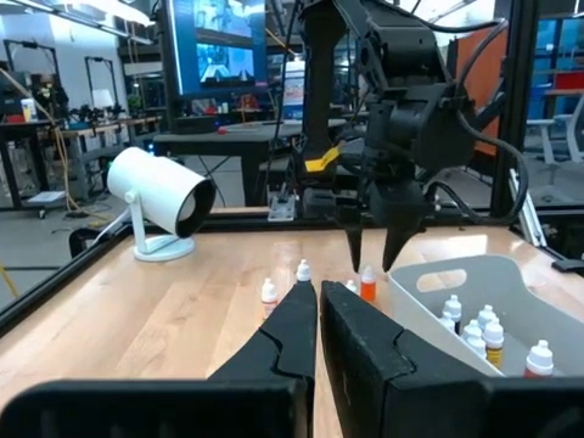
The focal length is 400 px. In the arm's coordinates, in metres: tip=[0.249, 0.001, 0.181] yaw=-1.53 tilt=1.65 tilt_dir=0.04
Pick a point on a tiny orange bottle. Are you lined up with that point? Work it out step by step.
Tiny orange bottle: at (368, 286)
Where the gripper would land if it went straight down: below the picture
Error right in the picture: about 0.094 m
Error up in the picture: about 0.350 m
Picture right, in the arm's axes = (cos(yaw), sin(yaw)) = (cos(-1.53), sin(-1.53)) = (0.041, -0.999)
Picture up, in the arm's axes = (-sin(yaw), cos(yaw)) = (0.999, 0.041)
Move = error right * picture right + error up * picture up = 0.094 * (0.041, -0.999) + 0.350 * (0.999, 0.041) = (0.354, -0.080) m
Goal = tip + move = (0.249, 0.001) + (0.354, -0.080) = (0.603, -0.079) m
Distance to move = sqrt(0.354^2 + (-0.080)^2) = 0.363 m
Lined up (within 0.02 m)? 0.363 >= 0.02, so no
